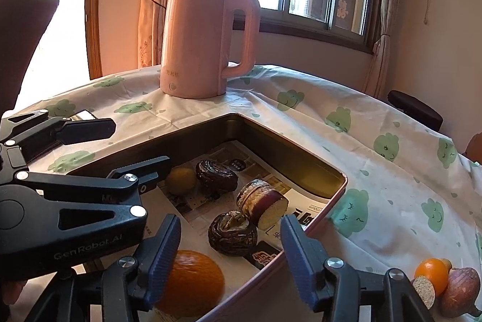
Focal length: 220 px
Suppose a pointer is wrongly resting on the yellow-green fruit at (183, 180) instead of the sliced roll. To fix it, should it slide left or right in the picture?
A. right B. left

A

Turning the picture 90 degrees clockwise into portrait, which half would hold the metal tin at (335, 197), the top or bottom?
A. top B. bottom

B

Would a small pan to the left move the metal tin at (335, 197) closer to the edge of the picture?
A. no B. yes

B

